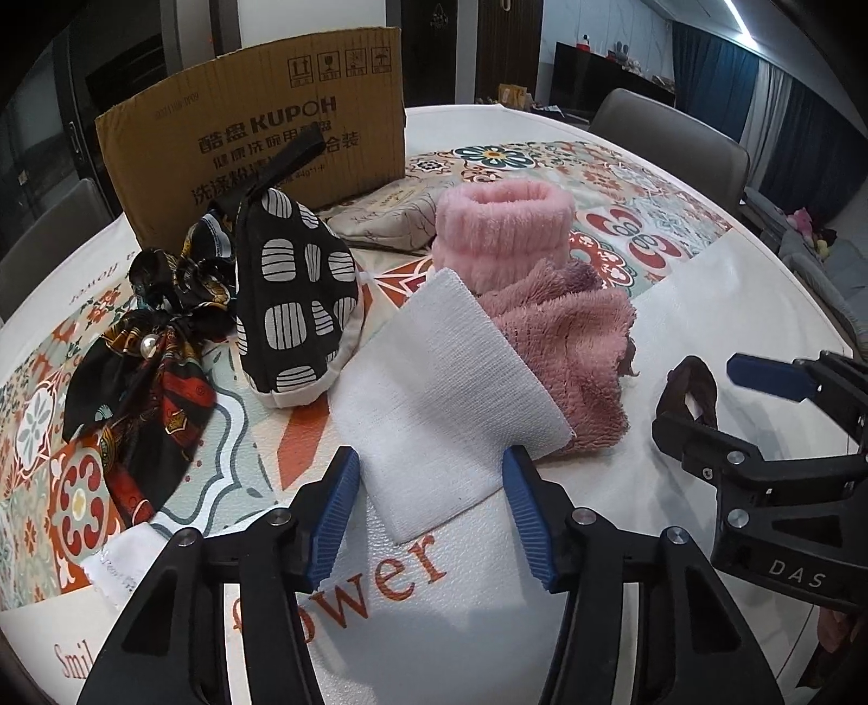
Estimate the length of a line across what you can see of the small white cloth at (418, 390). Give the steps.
Real size ≈ 7.6 cm
Endpoints: (379, 331), (489, 495)
Size in pixels = sqrt((489 - 379)^2 + (495 - 331)^2) = 197 px
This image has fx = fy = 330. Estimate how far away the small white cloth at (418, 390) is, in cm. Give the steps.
Distance from the camera = focal length * real size / size in pixels = 330 * 7.6 / 197 = 12.7 cm
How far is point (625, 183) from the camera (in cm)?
32.3
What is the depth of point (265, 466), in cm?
12.3
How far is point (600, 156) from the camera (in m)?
0.384
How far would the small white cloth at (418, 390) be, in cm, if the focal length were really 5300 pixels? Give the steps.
Distance from the camera = focal length * real size / size in pixels = 5300 * 7.6 / 197 = 204.5 cm
